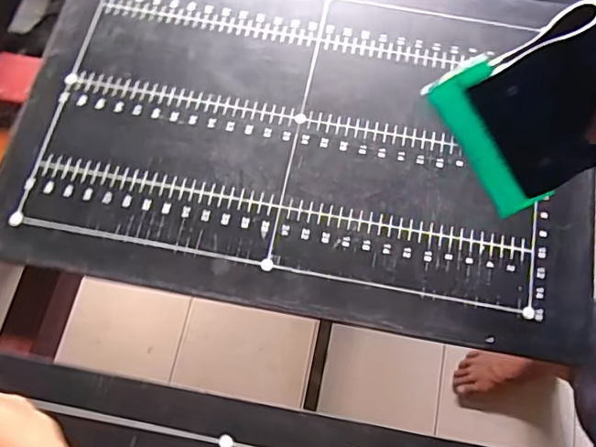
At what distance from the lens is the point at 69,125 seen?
62.0 centimetres

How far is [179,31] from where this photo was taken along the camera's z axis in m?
0.647

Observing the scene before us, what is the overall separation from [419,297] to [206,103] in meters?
0.300

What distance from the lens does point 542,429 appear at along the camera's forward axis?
4.474 ft

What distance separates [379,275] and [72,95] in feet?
1.233

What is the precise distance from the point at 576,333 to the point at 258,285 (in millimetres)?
297

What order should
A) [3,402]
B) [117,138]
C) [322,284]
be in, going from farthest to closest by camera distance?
1. [117,138]
2. [322,284]
3. [3,402]

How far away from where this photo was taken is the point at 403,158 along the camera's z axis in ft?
1.936

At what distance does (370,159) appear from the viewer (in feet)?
1.941

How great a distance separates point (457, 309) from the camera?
54.1 centimetres

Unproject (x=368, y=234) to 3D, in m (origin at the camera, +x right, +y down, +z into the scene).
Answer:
(0.070, 0.009, 0.566)

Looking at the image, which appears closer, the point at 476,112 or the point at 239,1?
the point at 476,112

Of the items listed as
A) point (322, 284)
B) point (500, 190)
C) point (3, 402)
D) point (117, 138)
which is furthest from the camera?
point (117, 138)

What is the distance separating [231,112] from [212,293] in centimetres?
19.3

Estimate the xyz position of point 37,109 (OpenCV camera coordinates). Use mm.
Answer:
(-272, -122, 621)

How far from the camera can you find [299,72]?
627 mm

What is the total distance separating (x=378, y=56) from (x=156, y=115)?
9.88 inches

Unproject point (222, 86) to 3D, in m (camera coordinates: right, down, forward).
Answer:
(-0.081, -0.150, 0.625)

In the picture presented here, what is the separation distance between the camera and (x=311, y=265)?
0.558 meters

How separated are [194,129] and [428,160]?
247 millimetres

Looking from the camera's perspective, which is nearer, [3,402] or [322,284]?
[3,402]

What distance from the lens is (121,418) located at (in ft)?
1.731

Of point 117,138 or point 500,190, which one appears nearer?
point 500,190
